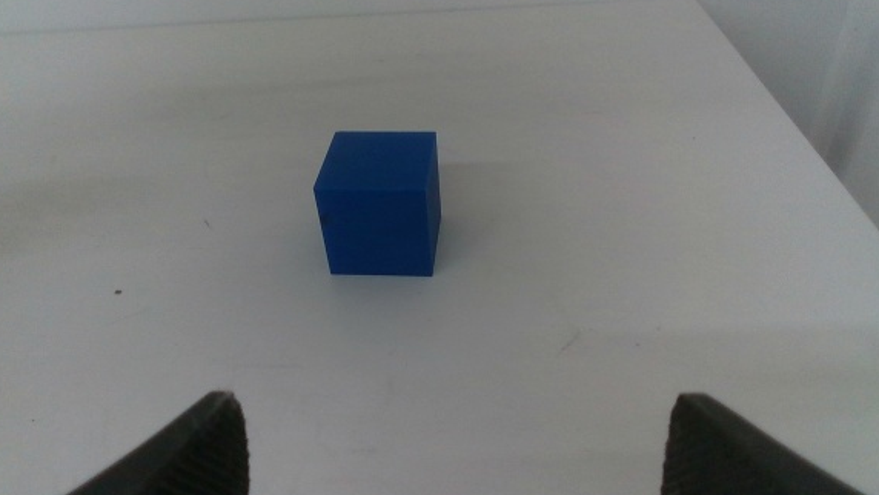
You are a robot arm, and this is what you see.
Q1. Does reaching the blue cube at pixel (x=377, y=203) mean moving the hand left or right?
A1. left

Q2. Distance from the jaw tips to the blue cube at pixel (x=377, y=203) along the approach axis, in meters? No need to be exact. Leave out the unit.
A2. 0.20

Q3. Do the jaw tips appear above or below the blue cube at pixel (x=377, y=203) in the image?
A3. below

